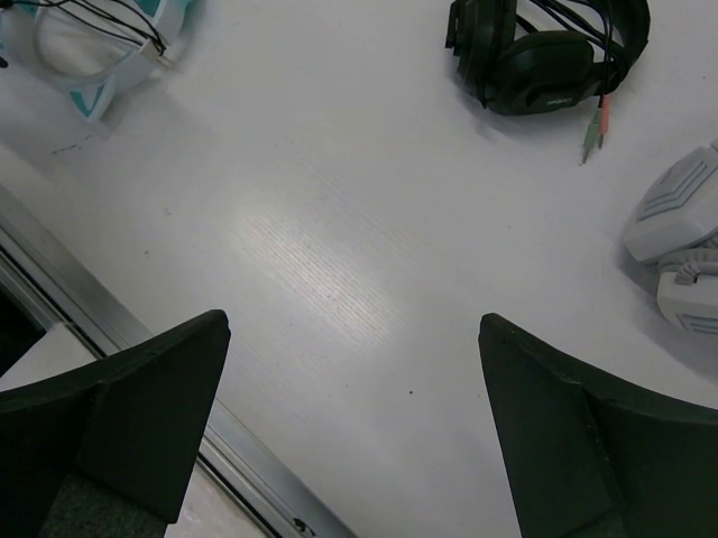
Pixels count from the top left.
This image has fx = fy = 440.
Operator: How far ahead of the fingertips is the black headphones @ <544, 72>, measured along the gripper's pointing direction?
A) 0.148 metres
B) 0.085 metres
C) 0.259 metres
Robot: C)
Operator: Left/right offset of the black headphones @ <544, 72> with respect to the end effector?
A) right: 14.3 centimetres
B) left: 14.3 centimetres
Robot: A)
